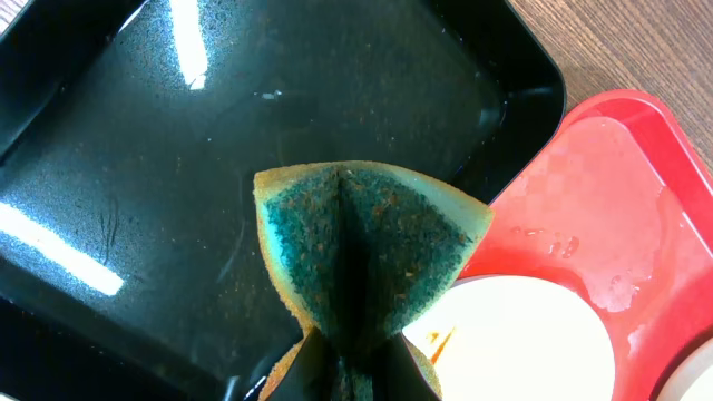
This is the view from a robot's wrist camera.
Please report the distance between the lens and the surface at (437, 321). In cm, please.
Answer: Roughly 22.4 cm from the viewpoint.
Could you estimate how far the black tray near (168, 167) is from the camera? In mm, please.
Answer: The camera is 180 mm from the black tray near (168, 167).
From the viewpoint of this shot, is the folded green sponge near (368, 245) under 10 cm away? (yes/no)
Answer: yes
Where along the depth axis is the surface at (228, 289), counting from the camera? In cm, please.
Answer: I'd say 20.0 cm.
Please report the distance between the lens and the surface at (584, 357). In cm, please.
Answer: 24.9 cm or so.
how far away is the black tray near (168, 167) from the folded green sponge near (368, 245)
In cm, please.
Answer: Just about 14.4 cm.
